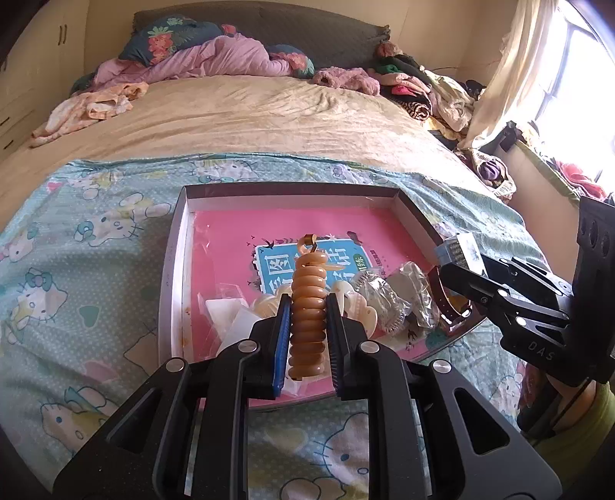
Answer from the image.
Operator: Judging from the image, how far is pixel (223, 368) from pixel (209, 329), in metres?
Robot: 0.125 metres
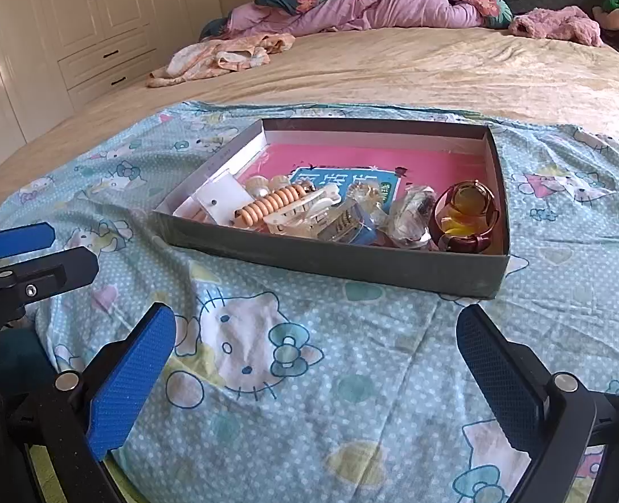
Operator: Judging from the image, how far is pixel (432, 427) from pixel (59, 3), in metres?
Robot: 2.533 metres
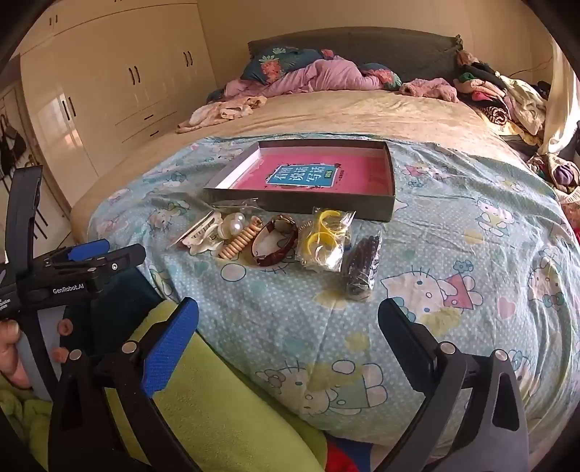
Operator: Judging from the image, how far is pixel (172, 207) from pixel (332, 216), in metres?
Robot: 0.325 metres
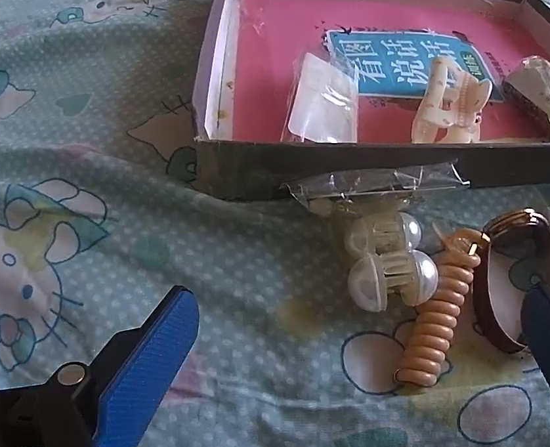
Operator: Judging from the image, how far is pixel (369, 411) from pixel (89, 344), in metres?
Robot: 0.121 metres
